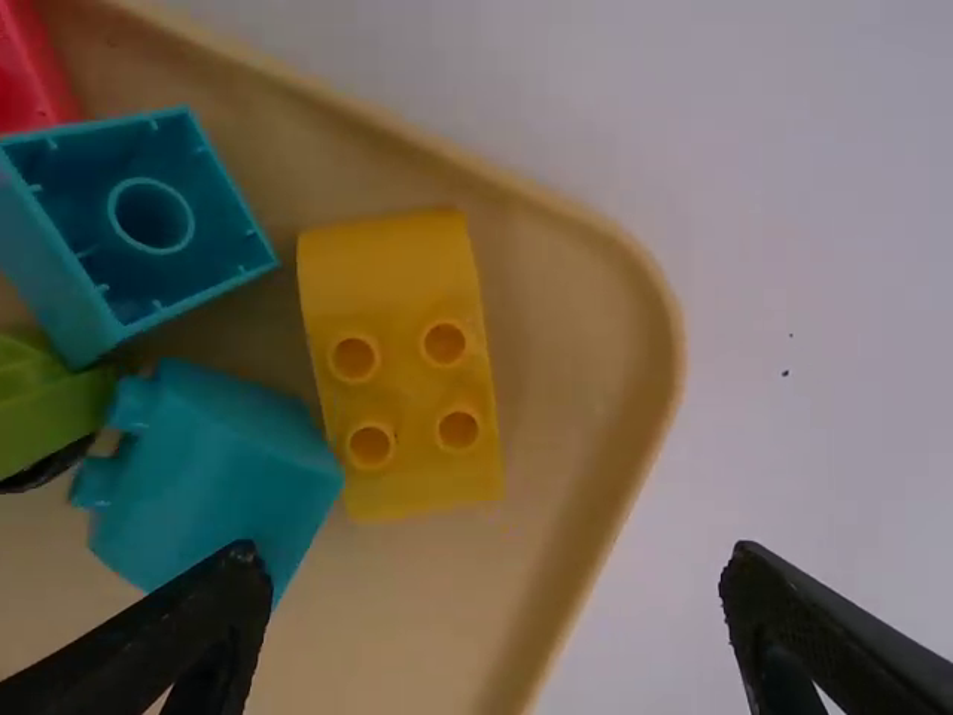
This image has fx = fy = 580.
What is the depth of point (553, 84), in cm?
12.2
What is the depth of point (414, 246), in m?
0.109
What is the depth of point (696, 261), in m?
0.134
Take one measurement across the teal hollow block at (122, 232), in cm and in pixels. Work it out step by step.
Actual size ≈ 3.3 cm
Endpoints: (67, 125), (167, 320)
Apparent size = sqrt((167 - 67)^2 + (320 - 125)^2) = 219 px
